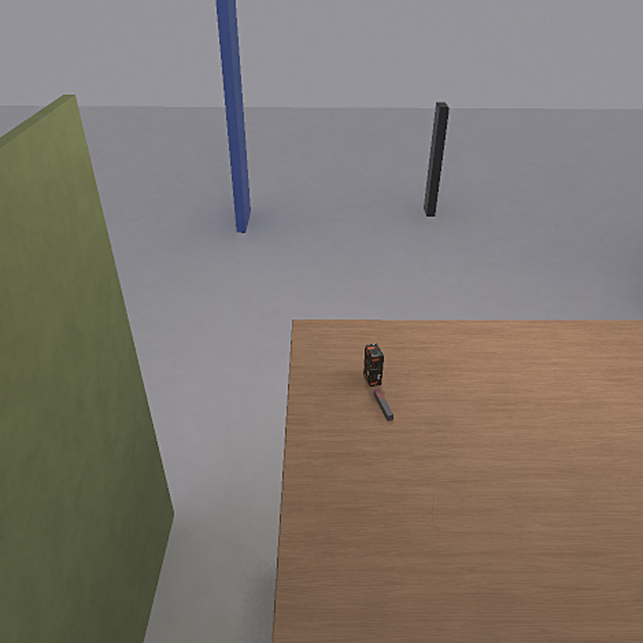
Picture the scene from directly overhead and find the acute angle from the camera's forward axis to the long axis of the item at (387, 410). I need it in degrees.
16
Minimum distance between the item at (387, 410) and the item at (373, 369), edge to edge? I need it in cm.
2.1
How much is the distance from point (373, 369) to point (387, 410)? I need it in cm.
8.2
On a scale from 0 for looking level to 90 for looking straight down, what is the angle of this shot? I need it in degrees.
36
